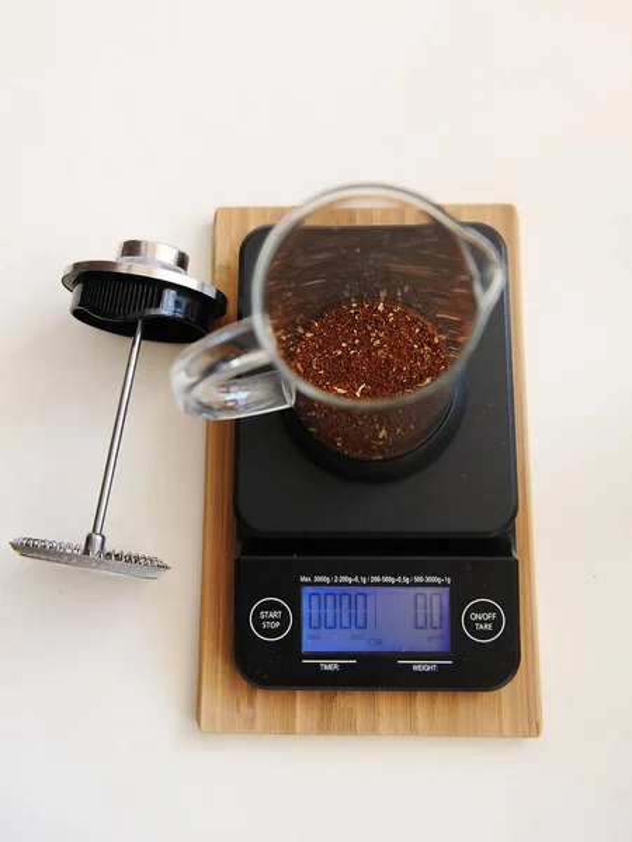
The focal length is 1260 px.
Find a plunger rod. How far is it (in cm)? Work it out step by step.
Location: (117, 435)
Opposite edges: (89, 550), (139, 320)
Size in the image = sqrt((139 - 89)^2 + (550 - 320)^2) = 235 px
Real size ≈ 10.1 cm
Depth = focal length * real size / size in the image = 1260 * 10.1 / 235 = 54.2 cm
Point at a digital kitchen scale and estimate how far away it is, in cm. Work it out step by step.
Location: (381, 549)
Opposite edges: (313, 688), (503, 246)
Size in the image = sqrt((503 - 313)^2 + (688 - 246)^2) = 481 px
Real size ≈ 20.4 cm
Depth = focal length * real size / size in the image = 1260 * 20.4 / 481 = 53.4 cm
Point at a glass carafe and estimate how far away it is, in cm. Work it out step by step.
Location: (349, 275)
Opposite edges: (200, 416), (478, 233)
Size in the image = sqrt((478 - 200)^2 + (416 - 233)^2) = 333 px
Real size ≈ 13.0 cm
Depth = focal length * real size / size in the image = 1260 * 13.0 / 333 = 49.2 cm
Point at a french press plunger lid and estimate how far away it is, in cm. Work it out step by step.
Location: (138, 316)
Opposite edges: (87, 566), (155, 243)
Size in the image = sqrt((155 - 87)^2 + (566 - 243)^2) = 330 px
Real size ≈ 13.9 cm
Depth = focal length * real size / size in the image = 1260 * 13.9 / 330 = 53.1 cm
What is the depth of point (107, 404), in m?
0.570
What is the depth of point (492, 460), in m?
0.529
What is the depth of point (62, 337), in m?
0.577
